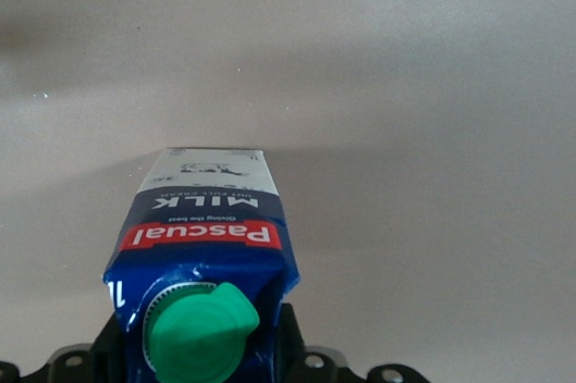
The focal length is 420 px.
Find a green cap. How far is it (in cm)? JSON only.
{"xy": [197, 334], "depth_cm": 12.1}
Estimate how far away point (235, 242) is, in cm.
13.6
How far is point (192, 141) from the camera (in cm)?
30.7
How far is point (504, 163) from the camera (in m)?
0.331
